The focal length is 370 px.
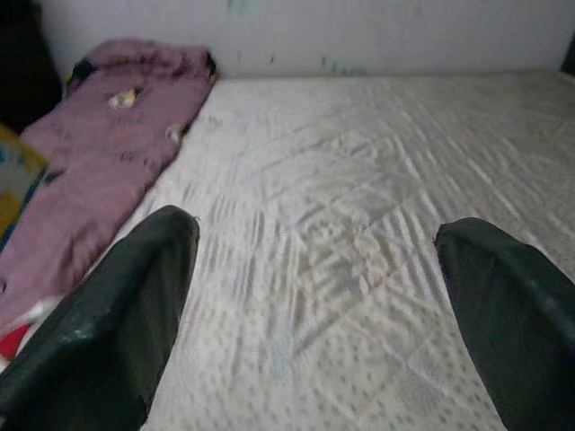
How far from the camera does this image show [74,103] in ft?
3.66

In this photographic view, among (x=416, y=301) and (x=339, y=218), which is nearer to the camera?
(x=416, y=301)

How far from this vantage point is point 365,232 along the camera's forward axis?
0.65m

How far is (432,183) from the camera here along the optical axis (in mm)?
765

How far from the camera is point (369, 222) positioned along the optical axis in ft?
2.20

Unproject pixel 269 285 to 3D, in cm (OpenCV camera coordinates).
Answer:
(-2.6, 11.2, 56.1)

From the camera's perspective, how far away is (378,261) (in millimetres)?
591

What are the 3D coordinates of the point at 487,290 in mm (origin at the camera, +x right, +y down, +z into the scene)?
(44, 17, 80)

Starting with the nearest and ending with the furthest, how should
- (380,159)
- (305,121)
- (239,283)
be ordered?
(239,283)
(380,159)
(305,121)

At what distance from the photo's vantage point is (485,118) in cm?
102.1

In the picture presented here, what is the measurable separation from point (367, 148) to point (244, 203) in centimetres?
35.0

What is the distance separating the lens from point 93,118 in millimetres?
1024

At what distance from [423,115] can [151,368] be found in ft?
3.60

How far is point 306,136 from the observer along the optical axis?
955 millimetres

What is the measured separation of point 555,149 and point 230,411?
0.92m

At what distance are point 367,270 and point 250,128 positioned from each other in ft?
1.90

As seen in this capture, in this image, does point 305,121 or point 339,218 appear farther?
point 305,121

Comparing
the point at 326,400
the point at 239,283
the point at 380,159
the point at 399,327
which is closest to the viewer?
the point at 326,400

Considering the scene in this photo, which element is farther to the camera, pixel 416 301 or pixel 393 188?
pixel 393 188

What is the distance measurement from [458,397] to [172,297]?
44.6 cm

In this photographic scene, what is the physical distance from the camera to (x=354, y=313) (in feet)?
1.69

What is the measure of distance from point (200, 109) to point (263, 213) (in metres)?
0.57

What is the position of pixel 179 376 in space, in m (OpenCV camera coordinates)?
(-0.131, 0.203, 0.454)
